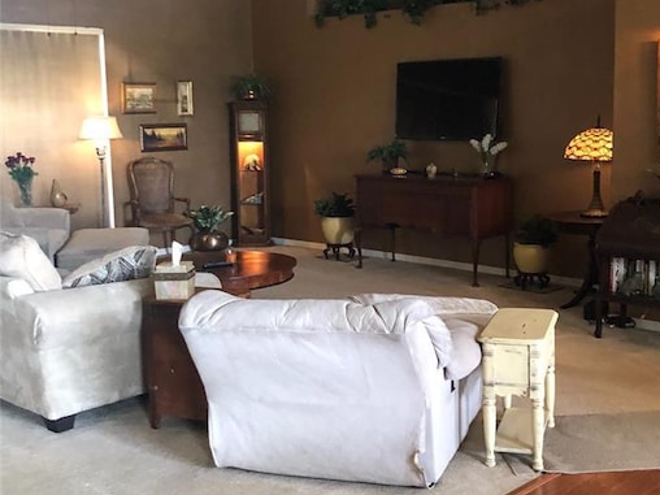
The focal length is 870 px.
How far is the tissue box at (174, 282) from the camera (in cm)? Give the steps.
Endpoints: (152, 281), (195, 281)
True size ≈ 20.4 cm
Apparent size = 195 - 152 = 43 px
Distance from the camera = focal length × true size / apparent size = 870 × 20.4 / 43 = 412.7 cm
